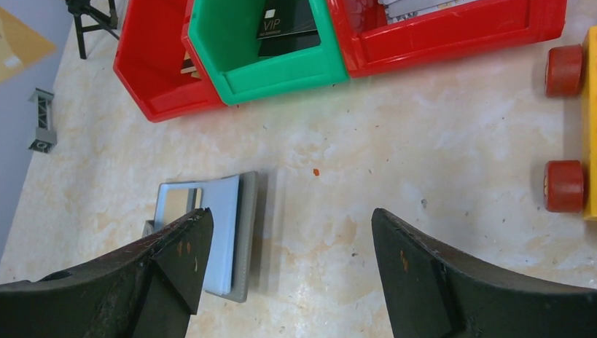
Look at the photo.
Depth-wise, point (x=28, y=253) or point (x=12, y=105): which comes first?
Point (x=28, y=253)

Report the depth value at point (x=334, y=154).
About 25.2 cm

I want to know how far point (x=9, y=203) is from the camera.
About 61.6 cm

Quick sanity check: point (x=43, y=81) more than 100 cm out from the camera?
No

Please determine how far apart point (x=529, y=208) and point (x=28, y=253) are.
About 69.0 cm

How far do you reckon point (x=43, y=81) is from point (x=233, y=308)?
About 67.9 cm

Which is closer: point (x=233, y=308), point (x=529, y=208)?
Point (x=529, y=208)

